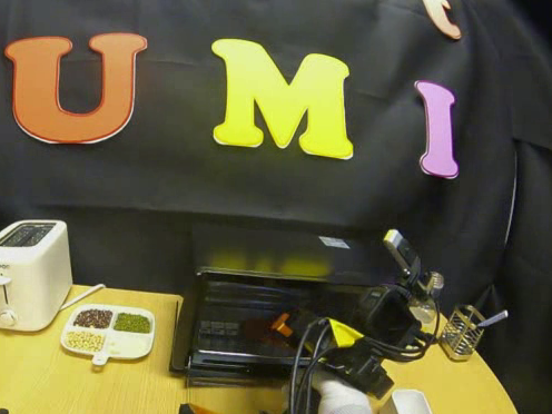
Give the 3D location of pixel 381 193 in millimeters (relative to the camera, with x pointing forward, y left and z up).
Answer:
(906, -281, 49)

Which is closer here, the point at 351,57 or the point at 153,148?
the point at 153,148

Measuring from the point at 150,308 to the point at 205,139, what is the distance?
0.42m

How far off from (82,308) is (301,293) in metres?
0.38

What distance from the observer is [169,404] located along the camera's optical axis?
39.0 centimetres

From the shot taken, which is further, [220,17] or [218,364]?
[220,17]

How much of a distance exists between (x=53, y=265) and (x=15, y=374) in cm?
22.8

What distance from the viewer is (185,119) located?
73.6cm

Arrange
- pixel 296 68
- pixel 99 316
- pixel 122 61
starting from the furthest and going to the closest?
1. pixel 296 68
2. pixel 122 61
3. pixel 99 316

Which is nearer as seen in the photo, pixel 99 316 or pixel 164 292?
pixel 99 316

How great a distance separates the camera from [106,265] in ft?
2.32

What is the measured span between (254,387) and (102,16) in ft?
2.90

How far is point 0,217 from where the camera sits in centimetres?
60.4

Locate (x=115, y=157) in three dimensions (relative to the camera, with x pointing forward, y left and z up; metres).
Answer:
(0.691, 0.327, 0.127)

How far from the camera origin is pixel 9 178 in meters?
0.60

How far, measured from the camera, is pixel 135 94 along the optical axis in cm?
69.4

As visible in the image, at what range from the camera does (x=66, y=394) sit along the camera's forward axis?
1.117 ft

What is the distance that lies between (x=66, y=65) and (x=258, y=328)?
71.1 cm

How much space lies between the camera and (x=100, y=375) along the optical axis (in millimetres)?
401

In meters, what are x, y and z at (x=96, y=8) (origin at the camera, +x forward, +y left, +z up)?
(0.637, 0.323, 0.542)

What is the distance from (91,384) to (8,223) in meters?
0.48

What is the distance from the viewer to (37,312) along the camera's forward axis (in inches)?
17.33

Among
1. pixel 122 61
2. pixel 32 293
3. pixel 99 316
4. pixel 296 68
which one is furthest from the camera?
pixel 296 68
